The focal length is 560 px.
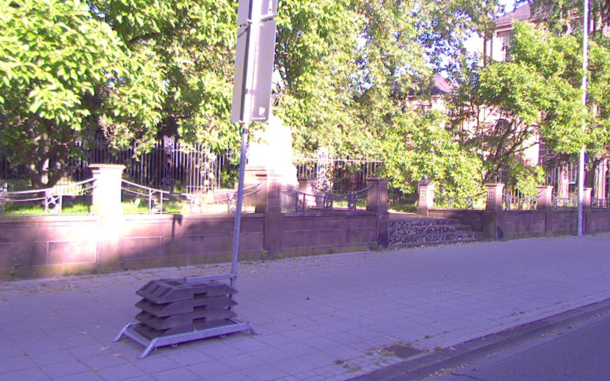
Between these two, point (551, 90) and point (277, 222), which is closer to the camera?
point (277, 222)

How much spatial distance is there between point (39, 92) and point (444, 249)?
28.9 ft

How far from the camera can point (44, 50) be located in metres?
5.79

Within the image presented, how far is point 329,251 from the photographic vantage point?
10815 mm

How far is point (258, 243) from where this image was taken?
31.7 feet

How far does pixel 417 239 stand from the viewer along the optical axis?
13.2 metres

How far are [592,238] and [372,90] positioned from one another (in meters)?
23.2

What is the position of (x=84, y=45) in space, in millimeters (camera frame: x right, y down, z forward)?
(-2376, -1501, 5962)

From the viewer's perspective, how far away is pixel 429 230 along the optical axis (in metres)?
14.2

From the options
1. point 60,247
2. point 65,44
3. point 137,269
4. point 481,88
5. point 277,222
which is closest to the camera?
point 65,44

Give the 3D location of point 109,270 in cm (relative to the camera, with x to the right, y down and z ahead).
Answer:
(-275, 108, 779)

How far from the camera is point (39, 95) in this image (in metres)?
5.84

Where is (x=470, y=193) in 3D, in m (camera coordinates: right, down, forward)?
(5.30, 0.08, 18.14)

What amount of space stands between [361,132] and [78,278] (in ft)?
97.8

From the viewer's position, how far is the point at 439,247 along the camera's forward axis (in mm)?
12332

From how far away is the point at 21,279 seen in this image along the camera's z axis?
22.8 feet

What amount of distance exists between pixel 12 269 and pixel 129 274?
4.78 ft

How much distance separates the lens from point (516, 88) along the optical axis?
694 inches

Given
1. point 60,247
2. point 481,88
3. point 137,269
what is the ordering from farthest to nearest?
1. point 481,88
2. point 137,269
3. point 60,247

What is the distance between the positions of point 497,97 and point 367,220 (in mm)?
11878

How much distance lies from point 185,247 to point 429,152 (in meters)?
12.4

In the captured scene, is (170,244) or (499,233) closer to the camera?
(170,244)

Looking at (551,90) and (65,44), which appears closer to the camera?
(65,44)
